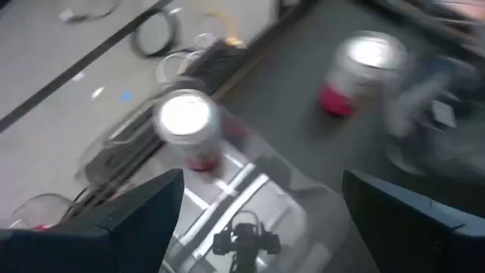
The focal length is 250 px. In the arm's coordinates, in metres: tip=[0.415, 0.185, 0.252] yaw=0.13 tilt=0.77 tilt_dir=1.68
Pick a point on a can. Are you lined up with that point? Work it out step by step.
Can: pixel (187, 117)
Going straight down, the gripper lands at: (249, 227)
Gap right in the image: about -0.069 m
Gap up in the image: about 0.100 m
Image right, in the arm's axes = (cos(yaw), sin(yaw)) = (cos(0.13), sin(0.13)) = (0.992, 0.130)
Image up, in the arm's axes = (-sin(yaw), cos(yaw)) = (-0.130, 0.992)
Move = gap right * image right + gap up * image up = -0.069 * (0.992, 0.130) + 0.100 * (-0.130, 0.992) = (-0.081, 0.090) m
New position = tip + move = (0.415, 0.185) + (-0.081, 0.090) = (0.334, 0.275) m
Distance to move = sqrt((-0.081)^2 + 0.090^2) = 0.121 m
Lined up (within 0.02 m)? 0.121 >= 0.02, so no
